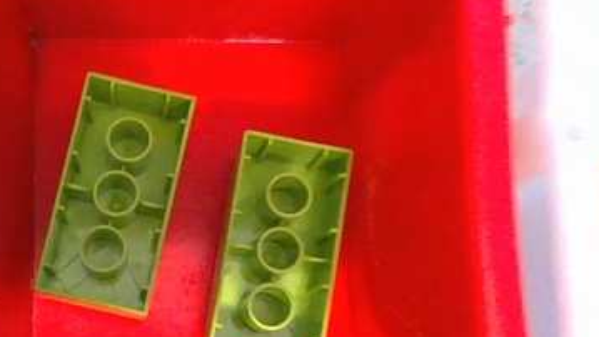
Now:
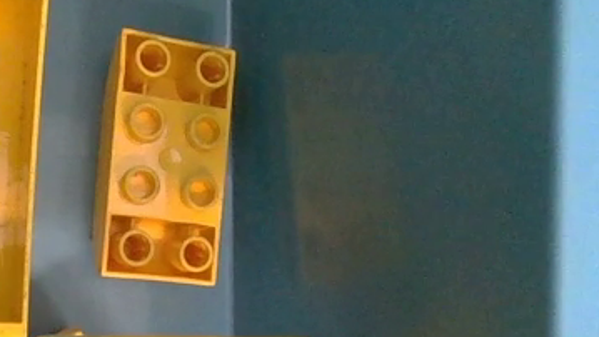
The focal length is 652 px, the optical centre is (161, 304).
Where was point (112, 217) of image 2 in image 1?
out of view
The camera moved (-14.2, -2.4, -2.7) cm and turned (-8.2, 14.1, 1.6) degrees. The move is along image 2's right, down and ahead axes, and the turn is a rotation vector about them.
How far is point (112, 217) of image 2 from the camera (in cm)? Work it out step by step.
Match in image 1: out of view, so can't triangulate
Estimated depth ≈ 17.2 cm
